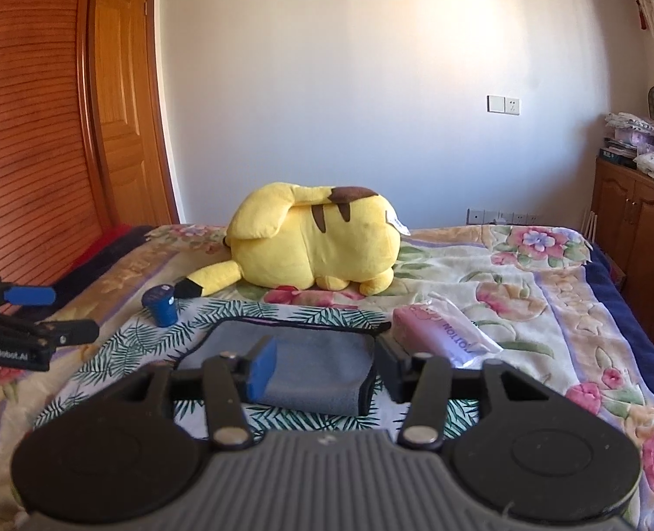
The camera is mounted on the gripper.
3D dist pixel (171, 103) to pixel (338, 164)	1.08 m
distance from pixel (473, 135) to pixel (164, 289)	1.40 m
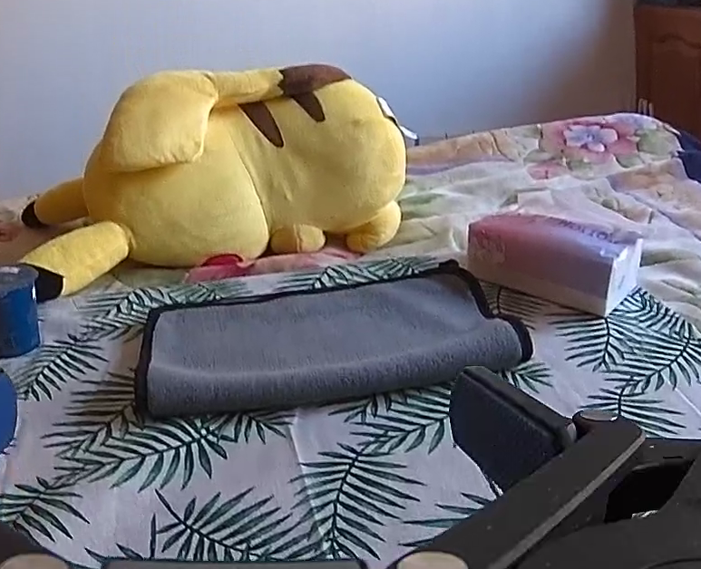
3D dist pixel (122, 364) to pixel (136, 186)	0.24 m
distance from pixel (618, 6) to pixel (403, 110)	0.73 m
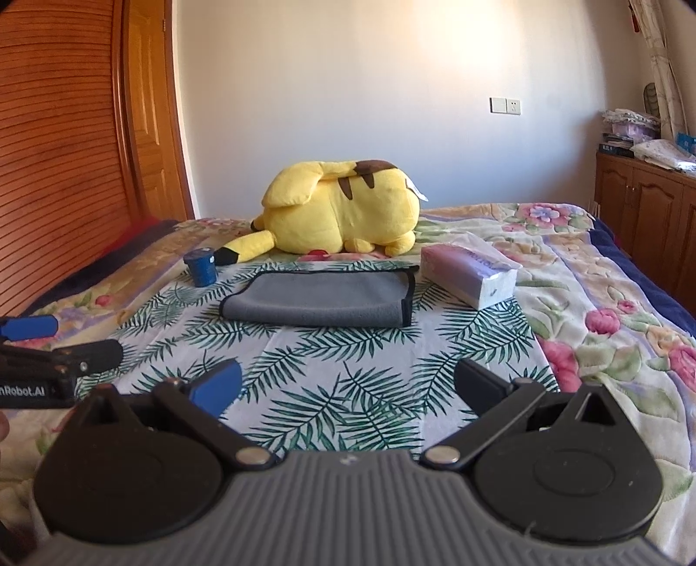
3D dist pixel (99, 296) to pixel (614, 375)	0.92 m
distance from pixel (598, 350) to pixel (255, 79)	1.85 m
